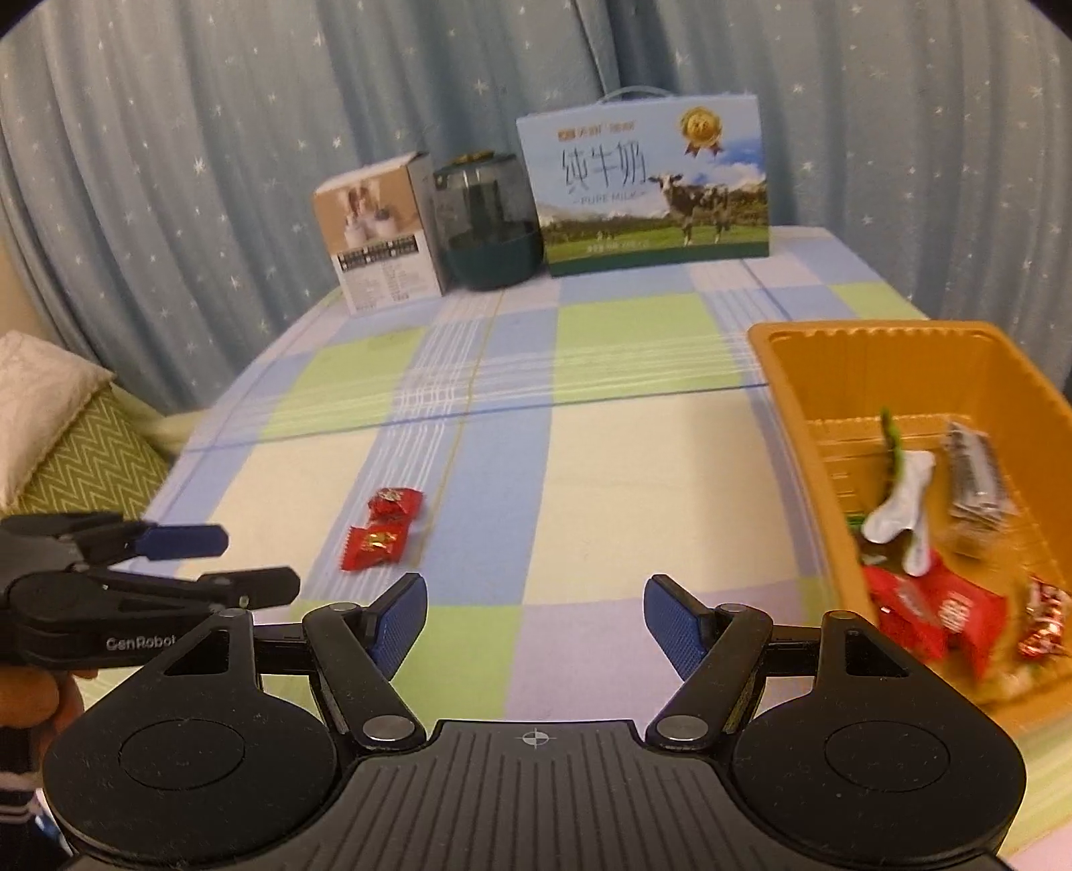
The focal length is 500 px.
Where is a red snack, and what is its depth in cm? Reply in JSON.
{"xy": [392, 503], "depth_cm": 31.9}
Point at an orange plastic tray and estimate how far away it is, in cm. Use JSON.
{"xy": [831, 373], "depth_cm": 29.2}
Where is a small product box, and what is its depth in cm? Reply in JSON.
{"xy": [374, 213], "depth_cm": 54.6}
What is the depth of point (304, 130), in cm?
65.1
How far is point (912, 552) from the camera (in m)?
0.195
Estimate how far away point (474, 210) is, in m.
0.538
